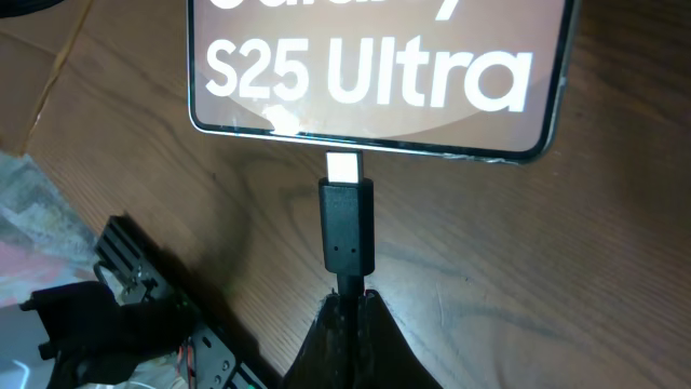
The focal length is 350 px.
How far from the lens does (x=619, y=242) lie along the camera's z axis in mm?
266

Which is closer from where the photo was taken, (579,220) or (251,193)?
(579,220)

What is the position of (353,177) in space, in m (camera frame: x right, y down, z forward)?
(0.003, -0.004, 0.087)

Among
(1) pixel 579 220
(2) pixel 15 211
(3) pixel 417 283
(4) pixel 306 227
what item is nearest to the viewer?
(1) pixel 579 220

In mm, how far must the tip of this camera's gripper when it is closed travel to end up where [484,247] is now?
246

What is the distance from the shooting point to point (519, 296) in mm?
290

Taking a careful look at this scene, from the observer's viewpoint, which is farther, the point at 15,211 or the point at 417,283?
the point at 15,211

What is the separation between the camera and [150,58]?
1.795 feet

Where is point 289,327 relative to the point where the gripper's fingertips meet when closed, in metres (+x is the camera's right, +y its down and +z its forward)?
(-0.056, 0.111, 0.283)

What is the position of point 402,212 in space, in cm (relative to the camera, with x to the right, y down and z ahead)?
(5.9, 1.9, 34.2)

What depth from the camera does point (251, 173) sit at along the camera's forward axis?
42.9 centimetres

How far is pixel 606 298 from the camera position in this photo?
26.5 centimetres

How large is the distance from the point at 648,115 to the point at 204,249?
0.467m

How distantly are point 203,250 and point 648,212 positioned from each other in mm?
450

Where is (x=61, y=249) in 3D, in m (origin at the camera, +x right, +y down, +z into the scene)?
(-0.691, 0.138, 0.853)

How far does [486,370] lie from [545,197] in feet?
0.503

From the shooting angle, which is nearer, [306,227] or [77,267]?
[306,227]

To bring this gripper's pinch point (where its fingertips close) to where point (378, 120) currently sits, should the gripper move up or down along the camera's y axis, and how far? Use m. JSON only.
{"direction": "up", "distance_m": 0.049}

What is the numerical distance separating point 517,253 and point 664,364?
11.7 cm

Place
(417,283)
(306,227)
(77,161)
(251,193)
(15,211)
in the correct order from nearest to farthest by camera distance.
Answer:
(417,283) → (306,227) → (251,193) → (77,161) → (15,211)

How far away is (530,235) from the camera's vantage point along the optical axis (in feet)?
0.959

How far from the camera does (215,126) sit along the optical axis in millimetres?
84

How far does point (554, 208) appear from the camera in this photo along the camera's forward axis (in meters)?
0.288

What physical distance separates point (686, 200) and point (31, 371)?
0.498 meters

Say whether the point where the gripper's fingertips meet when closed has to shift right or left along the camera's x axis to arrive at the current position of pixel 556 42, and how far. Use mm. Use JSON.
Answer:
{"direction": "right", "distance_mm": 37}

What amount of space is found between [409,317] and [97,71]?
65.3cm

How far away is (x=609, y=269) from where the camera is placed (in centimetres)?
26.7
